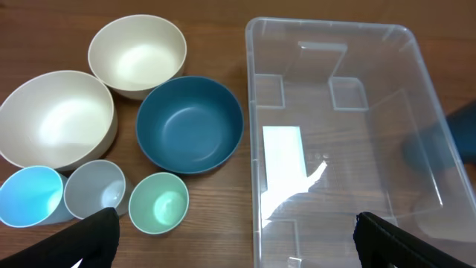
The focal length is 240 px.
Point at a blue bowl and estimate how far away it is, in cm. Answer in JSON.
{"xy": [189, 123], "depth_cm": 44.7}
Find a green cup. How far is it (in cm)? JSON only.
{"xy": [159, 196], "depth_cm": 38.9}
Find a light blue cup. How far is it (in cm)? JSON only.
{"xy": [32, 198], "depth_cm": 34.7}
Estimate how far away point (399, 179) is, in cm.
40.6
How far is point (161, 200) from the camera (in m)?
0.389
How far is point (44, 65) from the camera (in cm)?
47.4
